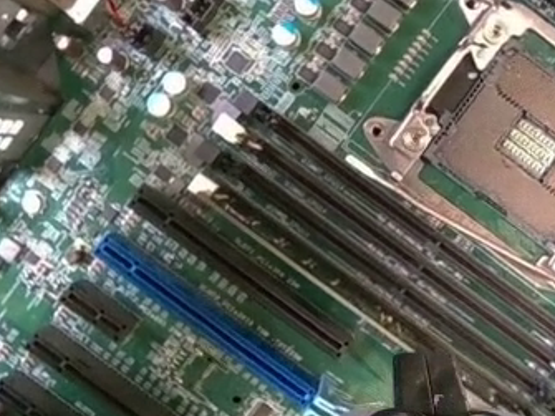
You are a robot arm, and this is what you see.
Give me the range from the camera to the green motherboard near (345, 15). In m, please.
Approx. 0.227 m
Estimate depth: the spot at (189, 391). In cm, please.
Approx. 24.3 cm
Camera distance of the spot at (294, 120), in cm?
Approx. 23.1 cm
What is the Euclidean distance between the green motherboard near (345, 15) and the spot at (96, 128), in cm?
Approx. 9.7 cm
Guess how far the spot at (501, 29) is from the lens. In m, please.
Approx. 0.214 m
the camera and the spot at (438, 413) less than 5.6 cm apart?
No
